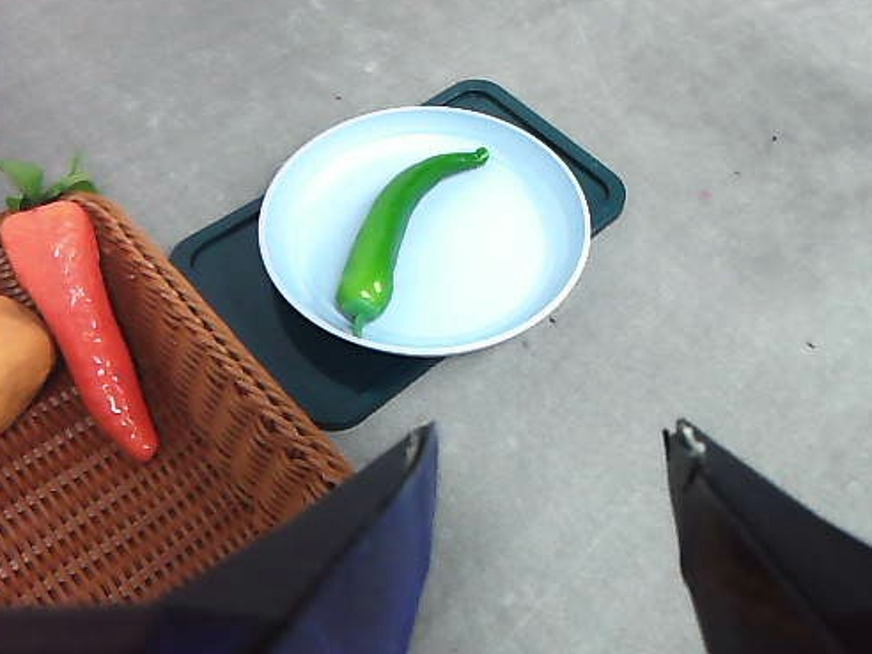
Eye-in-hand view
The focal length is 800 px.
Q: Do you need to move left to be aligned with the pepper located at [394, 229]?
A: Yes.
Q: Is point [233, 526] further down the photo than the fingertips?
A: Yes.
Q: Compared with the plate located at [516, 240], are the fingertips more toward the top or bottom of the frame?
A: Bottom.
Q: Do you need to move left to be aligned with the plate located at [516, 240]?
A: Yes.
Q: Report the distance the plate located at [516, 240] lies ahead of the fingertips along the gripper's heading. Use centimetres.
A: 38.9
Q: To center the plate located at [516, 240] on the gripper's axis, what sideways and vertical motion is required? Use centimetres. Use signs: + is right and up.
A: (-2.6, -8.4)
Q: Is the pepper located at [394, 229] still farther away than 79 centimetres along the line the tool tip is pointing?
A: No.
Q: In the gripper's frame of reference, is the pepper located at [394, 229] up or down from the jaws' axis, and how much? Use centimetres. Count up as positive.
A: -6.7
